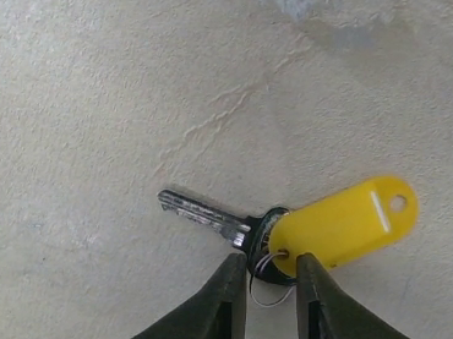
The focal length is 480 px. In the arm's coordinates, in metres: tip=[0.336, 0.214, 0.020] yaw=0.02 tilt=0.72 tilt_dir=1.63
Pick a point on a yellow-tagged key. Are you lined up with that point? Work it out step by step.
Yellow-tagged key: pixel (329, 227)
Spot straight below the gripper: (270, 258)
Offset right in the image ≈ 0.019 m
Offset up in the image ≈ 0.010 m
Image right, in the arm's axes = (cos(yaw), sin(yaw)) = (cos(0.02), sin(0.02)) = (1.000, 0.020)
Image up, in the arm's axes = (-sin(yaw), cos(yaw)) = (-0.020, 1.000)
Move = offset right × image right + offset up × image up = 0.019 × (1.000, 0.020) + 0.010 × (-0.020, 1.000) = (0.019, 0.010) m
New position = tip + move = (0.336, 0.214) + (0.019, 0.010) = (0.355, 0.224) m
Length of the move = √(0.019² + 0.010²) = 0.021 m
Lined up (within 0.02 m)? 0.021 ≥ 0.02, so no
